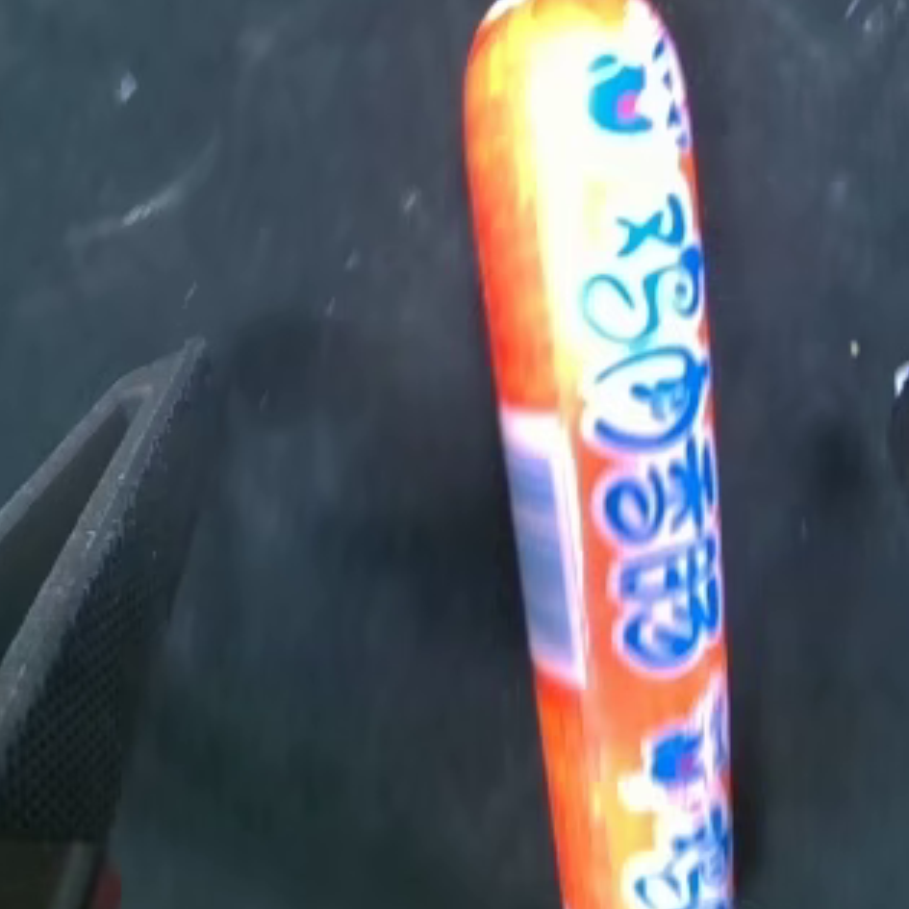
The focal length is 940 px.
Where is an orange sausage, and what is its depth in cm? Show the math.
Pixel: (598, 336)
Edges: (502, 438), (714, 416)
Span in the image = √((714 - 502)² + (438 - 416)²) = 213 px
Real span ≈ 2.8 cm
Distance = focal length × real span / span in the image = 940 × 2.8 / 213 = 12.4 cm
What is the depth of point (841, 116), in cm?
13.3
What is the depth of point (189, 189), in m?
0.126
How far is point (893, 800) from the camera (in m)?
0.174
